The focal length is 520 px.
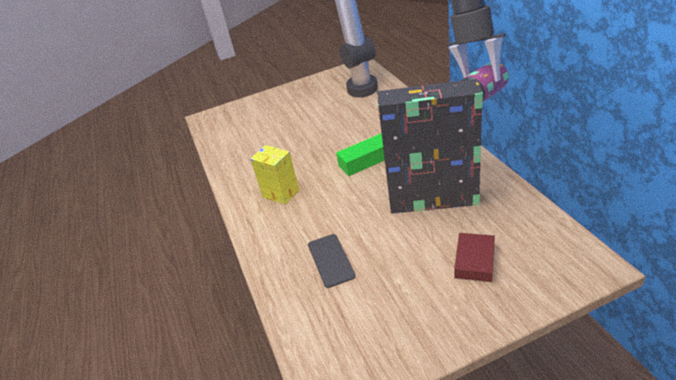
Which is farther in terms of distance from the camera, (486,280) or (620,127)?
(620,127)

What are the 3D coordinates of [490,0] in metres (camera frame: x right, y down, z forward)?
(0.484, -0.604, 1.642)

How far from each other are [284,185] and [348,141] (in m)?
0.287

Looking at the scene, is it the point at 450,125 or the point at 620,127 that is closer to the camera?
the point at 450,125

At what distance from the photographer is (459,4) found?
1054 millimetres

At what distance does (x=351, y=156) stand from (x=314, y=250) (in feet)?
0.975

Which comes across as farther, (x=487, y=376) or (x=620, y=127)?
(x=487, y=376)

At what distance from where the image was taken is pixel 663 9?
1102 mm

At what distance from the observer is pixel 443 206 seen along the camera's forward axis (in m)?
1.173

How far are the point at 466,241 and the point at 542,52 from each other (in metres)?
0.756

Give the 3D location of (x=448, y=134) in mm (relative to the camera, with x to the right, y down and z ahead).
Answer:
(225, -113, 1048)

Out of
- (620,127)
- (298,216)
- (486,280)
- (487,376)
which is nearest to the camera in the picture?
(486,280)

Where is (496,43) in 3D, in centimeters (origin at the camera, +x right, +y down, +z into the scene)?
(32.9, -30.4, 106.6)

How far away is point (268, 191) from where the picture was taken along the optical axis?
1274 millimetres

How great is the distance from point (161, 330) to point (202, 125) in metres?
0.859

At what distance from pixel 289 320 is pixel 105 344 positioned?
1.303 m

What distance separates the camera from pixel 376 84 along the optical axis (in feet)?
5.342

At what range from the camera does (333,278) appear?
105.5cm

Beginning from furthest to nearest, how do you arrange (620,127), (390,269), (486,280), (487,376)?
1. (487,376)
2. (620,127)
3. (390,269)
4. (486,280)

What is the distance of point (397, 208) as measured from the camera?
3.867 ft

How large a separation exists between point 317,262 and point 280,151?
29.5 centimetres

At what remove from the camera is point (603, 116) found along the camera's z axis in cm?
137.1

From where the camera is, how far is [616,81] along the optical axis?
4.228 feet
